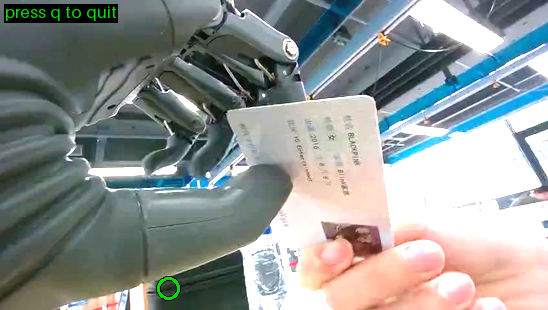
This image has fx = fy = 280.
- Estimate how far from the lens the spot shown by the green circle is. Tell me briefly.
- The spot shown by the green circle is at a depth of 19.3 inches.
